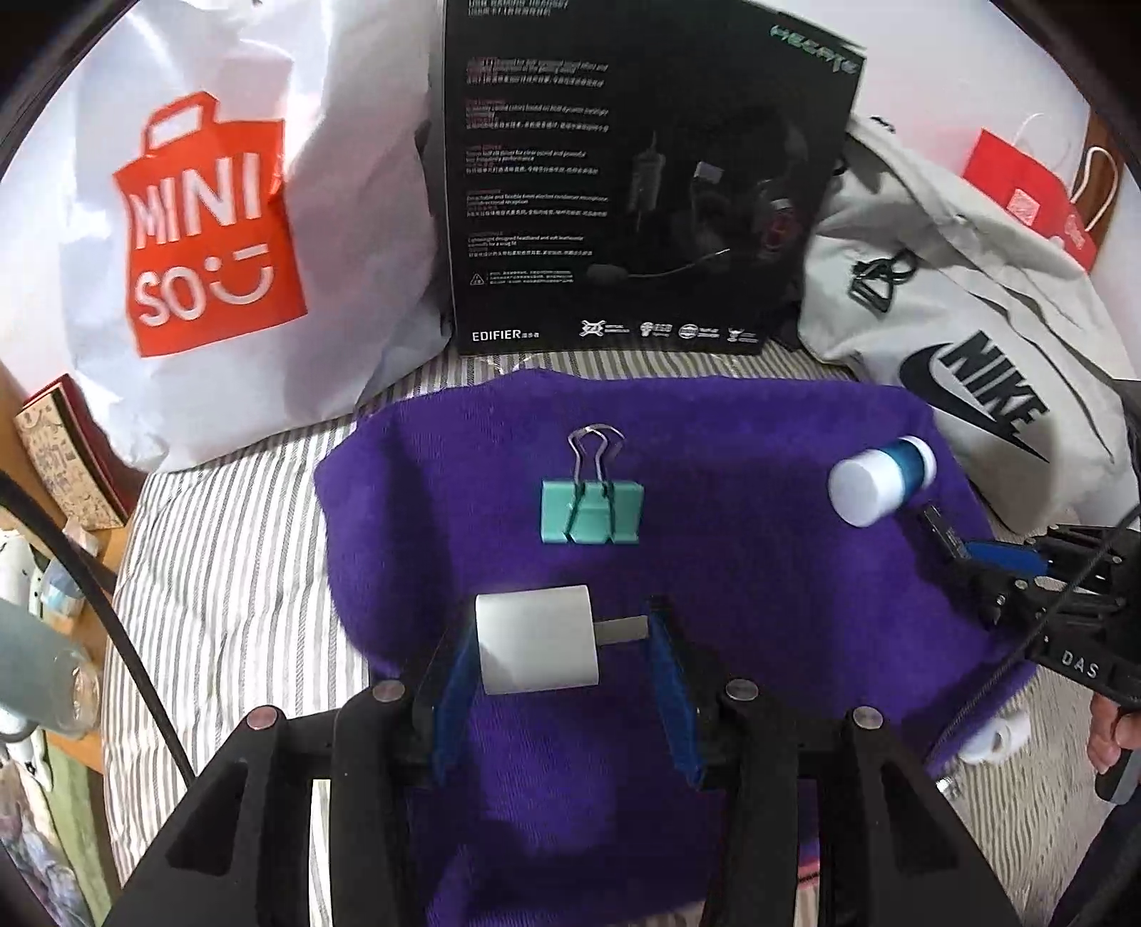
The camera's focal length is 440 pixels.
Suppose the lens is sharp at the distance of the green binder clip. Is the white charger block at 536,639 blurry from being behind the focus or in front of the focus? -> in front of the focus
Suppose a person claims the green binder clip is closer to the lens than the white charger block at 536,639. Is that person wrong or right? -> wrong
